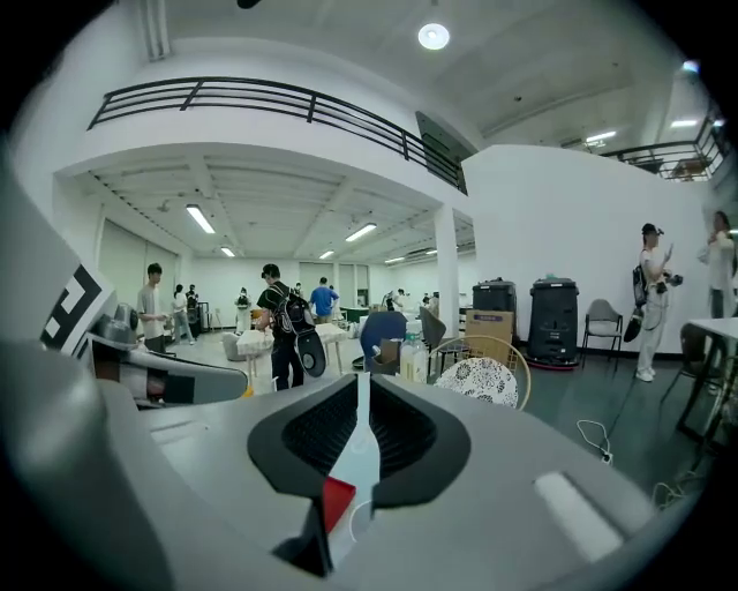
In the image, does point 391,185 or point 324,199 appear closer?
point 391,185

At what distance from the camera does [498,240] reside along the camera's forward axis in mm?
2473

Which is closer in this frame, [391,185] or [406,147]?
[391,185]

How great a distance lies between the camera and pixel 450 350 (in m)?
1.519

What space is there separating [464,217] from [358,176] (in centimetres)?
220.5

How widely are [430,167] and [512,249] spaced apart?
6.375 feet

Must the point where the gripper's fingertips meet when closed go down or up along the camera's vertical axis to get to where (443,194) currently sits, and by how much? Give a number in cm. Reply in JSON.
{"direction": "up", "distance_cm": 158.0}

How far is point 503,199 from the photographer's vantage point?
2310 mm

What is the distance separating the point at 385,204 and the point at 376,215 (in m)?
0.460

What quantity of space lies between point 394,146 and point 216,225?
3808mm

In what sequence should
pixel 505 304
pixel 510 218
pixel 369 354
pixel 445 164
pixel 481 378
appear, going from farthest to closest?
pixel 445 164
pixel 510 218
pixel 505 304
pixel 369 354
pixel 481 378

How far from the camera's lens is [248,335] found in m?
2.022

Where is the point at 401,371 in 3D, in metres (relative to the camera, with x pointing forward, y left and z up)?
(0.530, -0.110, -0.260)

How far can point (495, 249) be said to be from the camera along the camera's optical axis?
2.536 meters

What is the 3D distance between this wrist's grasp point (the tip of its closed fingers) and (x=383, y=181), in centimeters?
231.9

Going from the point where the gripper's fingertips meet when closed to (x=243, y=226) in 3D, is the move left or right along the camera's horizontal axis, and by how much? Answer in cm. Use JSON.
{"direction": "left", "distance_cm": 277.4}

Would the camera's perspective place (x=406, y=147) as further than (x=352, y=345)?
No

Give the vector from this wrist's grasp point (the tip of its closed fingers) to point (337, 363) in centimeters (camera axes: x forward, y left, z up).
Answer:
(271.0, 51.2, -117.2)

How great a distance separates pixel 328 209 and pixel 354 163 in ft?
4.065

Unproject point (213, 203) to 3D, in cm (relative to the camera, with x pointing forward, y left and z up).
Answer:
(214.9, 254.6, 144.3)

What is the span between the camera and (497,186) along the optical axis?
2346 millimetres

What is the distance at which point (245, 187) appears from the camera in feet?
6.682

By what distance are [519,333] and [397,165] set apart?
3.033 m

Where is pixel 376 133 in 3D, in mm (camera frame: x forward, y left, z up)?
(1990, -124, 2248)

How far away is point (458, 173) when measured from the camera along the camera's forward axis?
3.033 meters

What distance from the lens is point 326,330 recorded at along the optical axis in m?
2.352

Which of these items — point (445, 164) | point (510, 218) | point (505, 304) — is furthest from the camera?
point (445, 164)
